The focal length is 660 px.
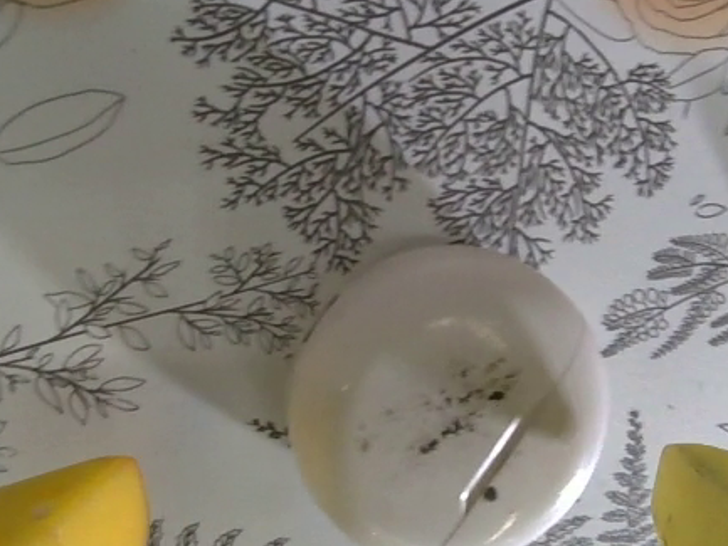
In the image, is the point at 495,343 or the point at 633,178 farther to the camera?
the point at 633,178

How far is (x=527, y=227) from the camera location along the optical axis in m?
0.113

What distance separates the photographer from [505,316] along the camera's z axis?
9.5cm

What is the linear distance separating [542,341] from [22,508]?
6.9 cm

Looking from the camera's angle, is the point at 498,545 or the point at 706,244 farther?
the point at 706,244

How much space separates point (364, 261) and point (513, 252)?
0.026 m

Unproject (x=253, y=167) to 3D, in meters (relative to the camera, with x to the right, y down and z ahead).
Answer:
(-0.017, -0.017, 0.104)

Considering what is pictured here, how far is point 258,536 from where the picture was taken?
11.3 centimetres

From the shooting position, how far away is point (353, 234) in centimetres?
10.8

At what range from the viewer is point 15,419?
0.340 ft

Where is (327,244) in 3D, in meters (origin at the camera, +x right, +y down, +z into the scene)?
(-0.006, -0.005, 0.107)

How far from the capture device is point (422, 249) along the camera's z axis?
10.7cm

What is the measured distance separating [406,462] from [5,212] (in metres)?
0.070

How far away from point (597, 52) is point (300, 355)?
0.072 meters

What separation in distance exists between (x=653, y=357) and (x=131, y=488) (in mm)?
91

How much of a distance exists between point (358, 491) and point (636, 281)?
0.206 ft

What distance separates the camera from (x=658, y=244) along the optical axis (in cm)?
11.7

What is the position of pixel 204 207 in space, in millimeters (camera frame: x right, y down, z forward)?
(-25, -10, 103)

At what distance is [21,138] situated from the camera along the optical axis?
0.098 metres

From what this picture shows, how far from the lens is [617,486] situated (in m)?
0.123

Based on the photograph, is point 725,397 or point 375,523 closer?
point 375,523
